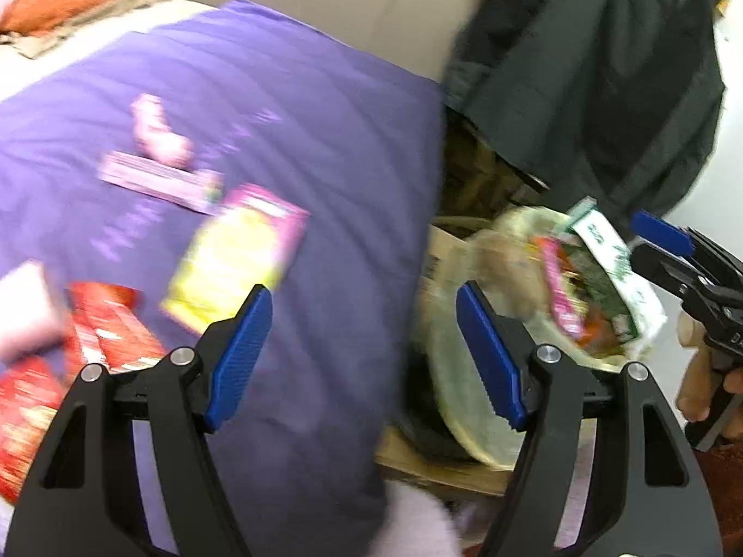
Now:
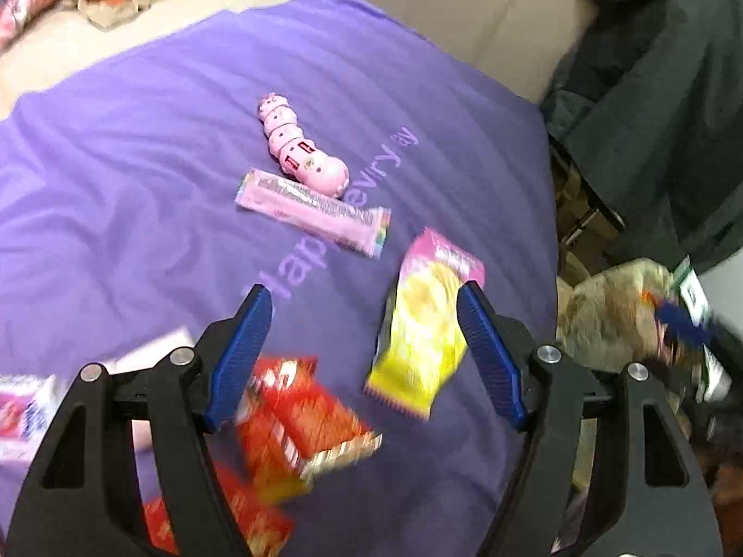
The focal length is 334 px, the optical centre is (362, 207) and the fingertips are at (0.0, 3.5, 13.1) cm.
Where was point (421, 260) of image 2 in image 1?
[231, 208]
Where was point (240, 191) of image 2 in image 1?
[101, 169]
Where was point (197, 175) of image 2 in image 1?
[77, 162]
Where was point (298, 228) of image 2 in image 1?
[143, 194]
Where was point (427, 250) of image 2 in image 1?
[239, 200]
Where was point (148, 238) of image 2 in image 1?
[39, 211]
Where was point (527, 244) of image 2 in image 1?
[384, 201]
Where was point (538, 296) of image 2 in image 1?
[388, 247]
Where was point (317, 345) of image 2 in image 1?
[138, 280]
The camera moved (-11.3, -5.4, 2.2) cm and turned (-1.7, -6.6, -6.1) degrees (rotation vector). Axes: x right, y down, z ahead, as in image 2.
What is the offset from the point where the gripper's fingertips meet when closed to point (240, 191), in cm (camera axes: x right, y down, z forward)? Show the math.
Same point in image 1: (101, 169)
Lens distortion: too large to triangulate
Depth ≈ 23.8 cm
Right of the camera ≈ -9.1 cm
Down from the camera ≈ -1.2 cm
Offset = (right, down, depth) − fingertips = (-9.1, -1.2, 23.8) − (0.0, 3.5, 13.1) = (-9.1, -4.7, 10.7) cm
Between the fingers? no
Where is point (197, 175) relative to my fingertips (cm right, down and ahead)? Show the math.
Same point in image 1: (77, 162)
Lens distortion: too large to triangulate
Depth ≈ 24.7 cm
Right of the camera ≈ -13.4 cm
Down from the camera ≈ -2.7 cm
Offset = (right, down, depth) − fingertips = (-13.4, -2.7, 24.7) − (0.0, 3.5, 13.1) = (-13.4, -6.2, 11.6) cm
Between the fingers? no
